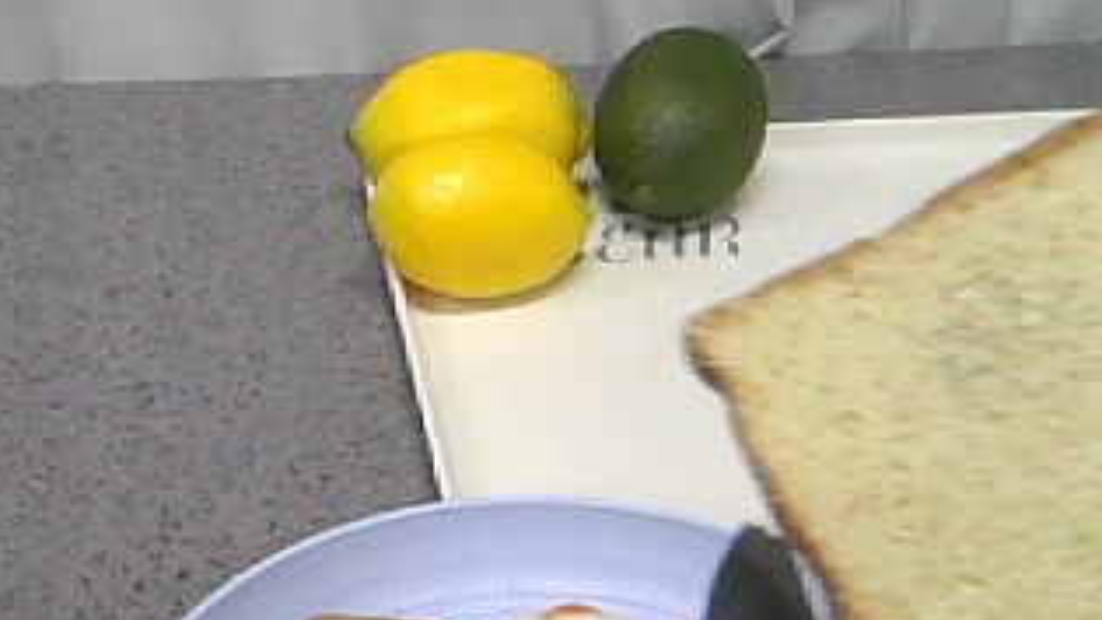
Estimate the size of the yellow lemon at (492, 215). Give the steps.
Actual size ≈ 7.7 cm
Edges: (372, 215), (589, 215)
Apparent size = 589 − 372 = 217 px
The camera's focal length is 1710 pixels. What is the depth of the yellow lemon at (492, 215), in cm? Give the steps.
Distance = focal length × actual size ÷ apparent size = 1710 × 7.7 ÷ 217 = 60.7 cm
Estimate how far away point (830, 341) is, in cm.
28.9
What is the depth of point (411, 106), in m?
0.635
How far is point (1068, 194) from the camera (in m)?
0.300
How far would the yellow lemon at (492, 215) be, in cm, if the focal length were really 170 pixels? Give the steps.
Distance = focal length × actual size ÷ apparent size = 170 × 7.7 ÷ 217 = 6.0 cm
